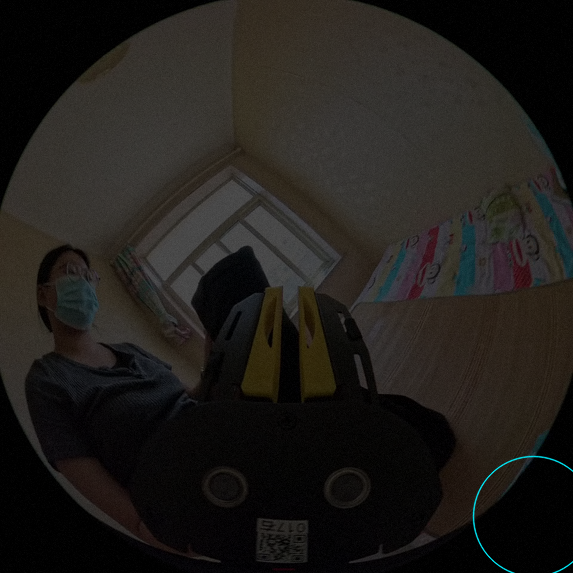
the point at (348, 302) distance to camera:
2.15 m
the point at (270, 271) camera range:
2.33 m
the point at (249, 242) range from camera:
2.35 m
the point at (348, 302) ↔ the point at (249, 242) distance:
1.64 m
